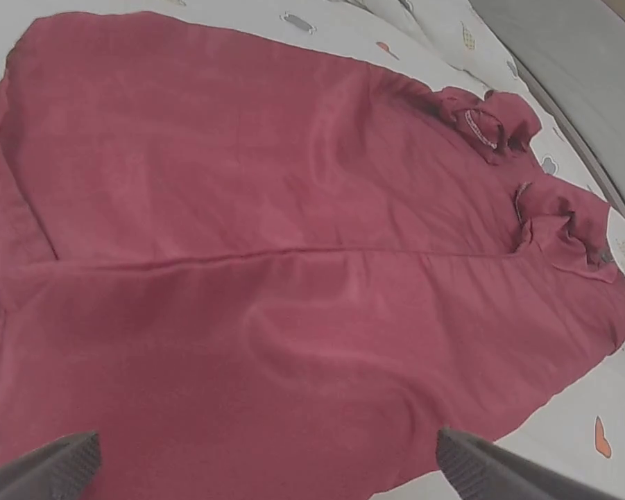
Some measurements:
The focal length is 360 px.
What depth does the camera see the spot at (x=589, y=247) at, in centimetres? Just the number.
38.6
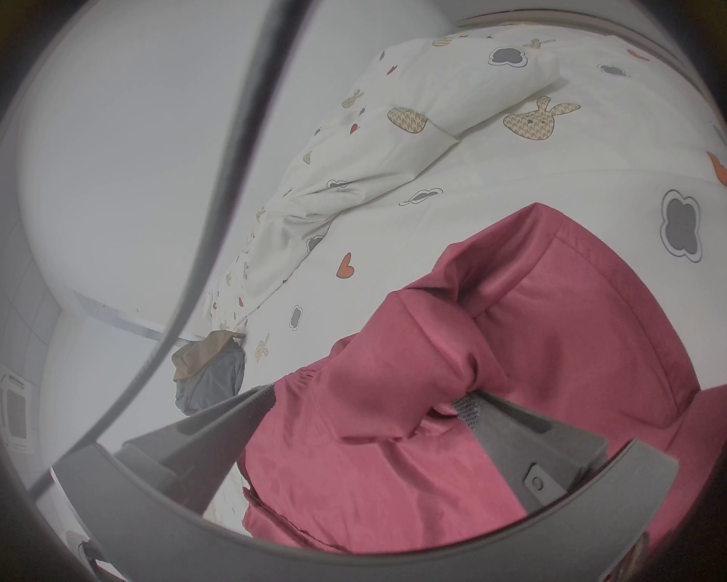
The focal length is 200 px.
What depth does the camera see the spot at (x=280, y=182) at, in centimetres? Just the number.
72.0
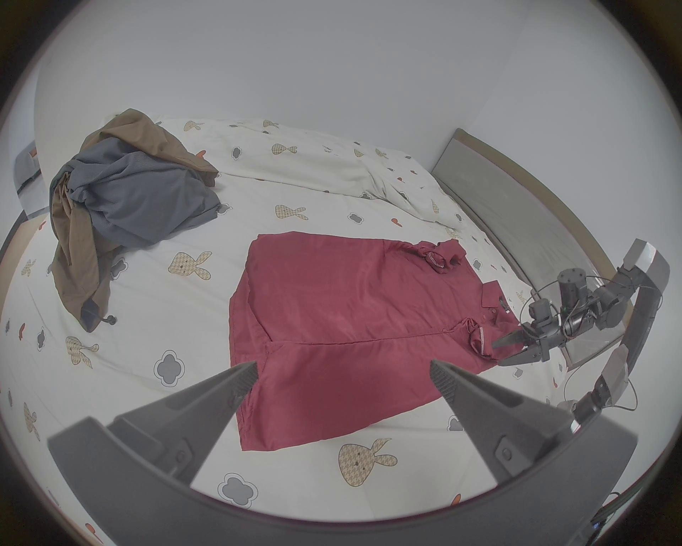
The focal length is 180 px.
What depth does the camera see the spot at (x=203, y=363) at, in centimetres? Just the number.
18.9
